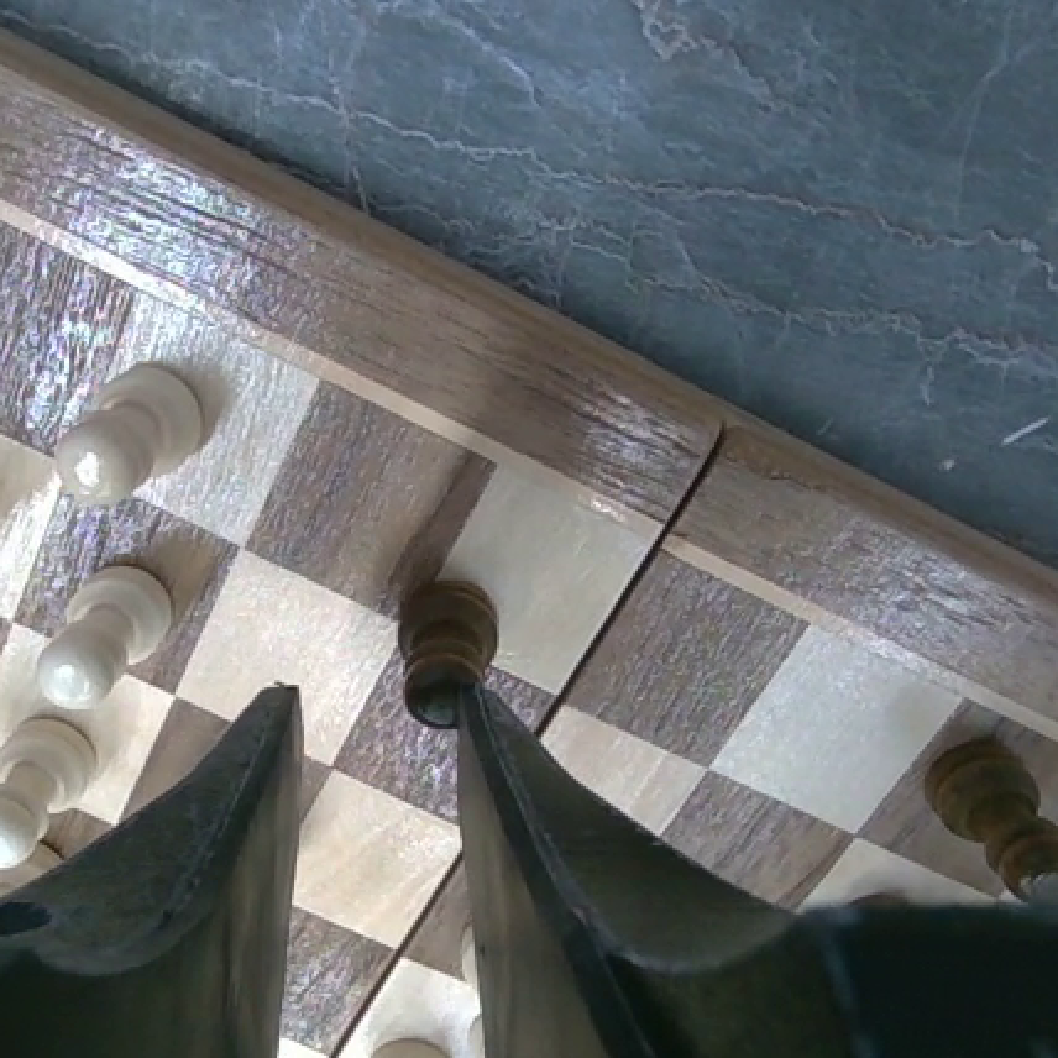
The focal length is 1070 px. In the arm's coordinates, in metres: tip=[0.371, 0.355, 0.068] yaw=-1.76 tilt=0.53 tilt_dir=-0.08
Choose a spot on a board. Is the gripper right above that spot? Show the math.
Board: at (777, 634)
Going straight down, the gripper lands at: (387, 646)
Error right in the image: about 0.062 m
Error up in the image: about 0.001 m
Image right, in the arm's axes = (cos(yaw), sin(yaw)) = (cos(-1.76), sin(-1.76)) = (-0.188, -0.982)
Image up, in the arm's axes = (-sin(yaw), cos(yaw)) = (0.982, -0.188)
Move = error right * image right + error up * image up = 0.062 * (-0.188, -0.982) + 0.001 * (0.982, -0.188) = (-0.011, -0.061) m
New position = tip + move = (0.371, 0.355) + (-0.011, -0.061) = (0.360, 0.294) m
Length of the move = sqrt((-0.011)^2 + (-0.061)^2) = 0.062 m
Lined up (within 0.02 m)? 0.062 >= 0.02, so no
